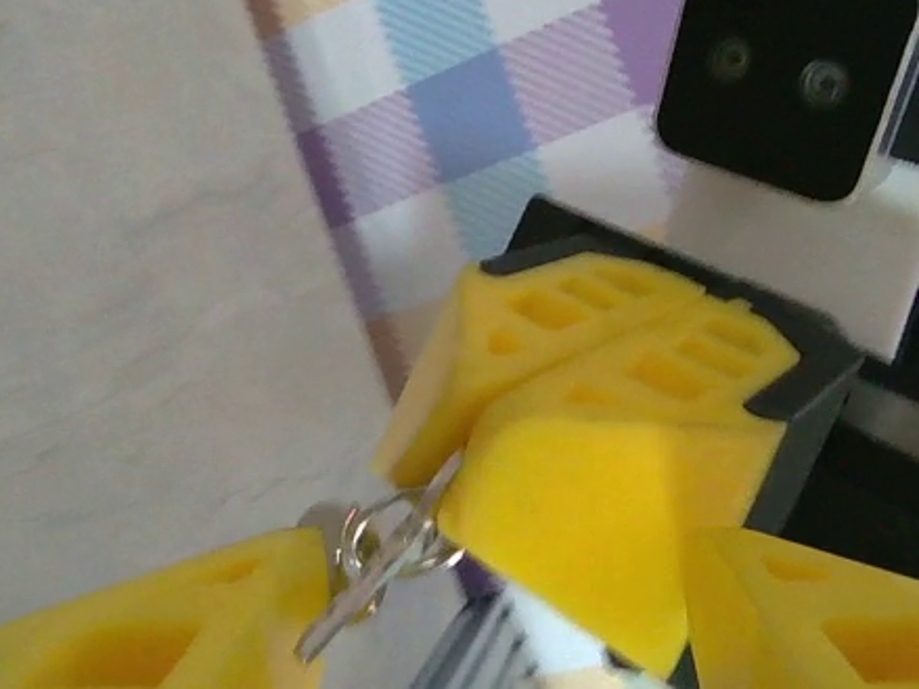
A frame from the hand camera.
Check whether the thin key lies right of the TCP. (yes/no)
No.
